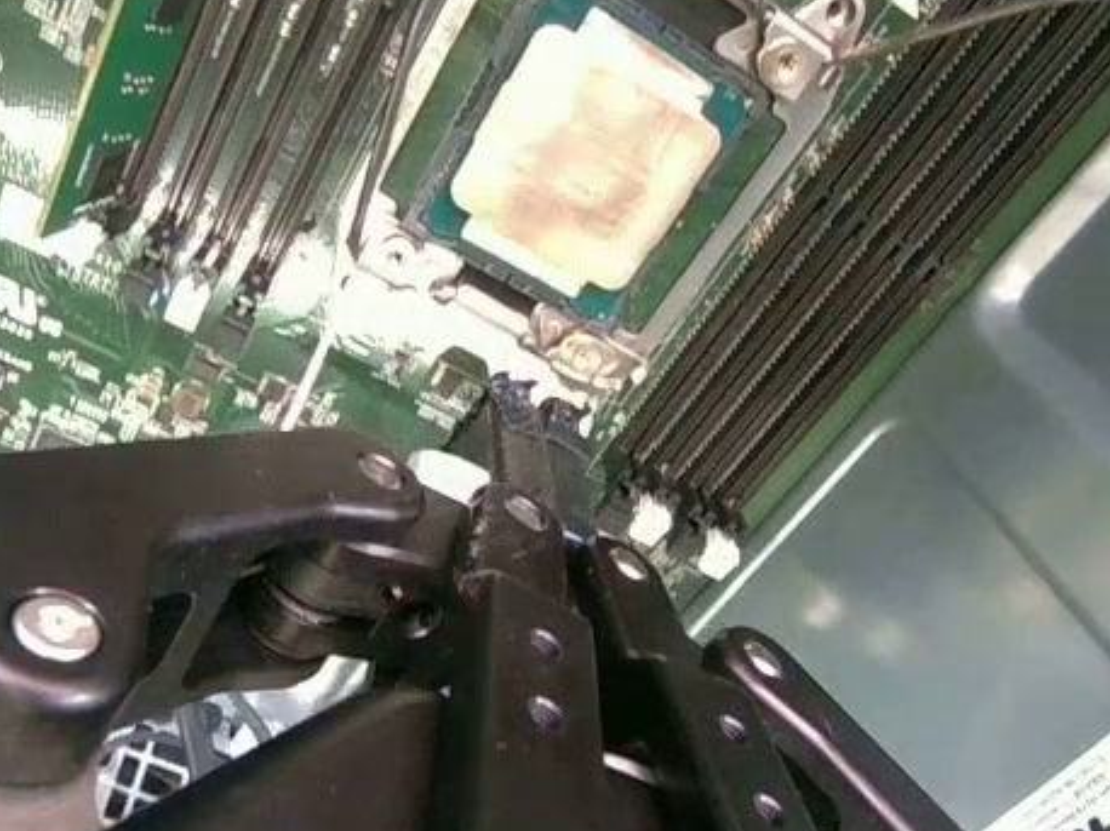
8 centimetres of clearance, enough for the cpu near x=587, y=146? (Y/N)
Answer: Y.
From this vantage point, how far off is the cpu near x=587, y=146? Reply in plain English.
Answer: From the lens, the cpu near x=587, y=146 is about 18.6 centimetres away.
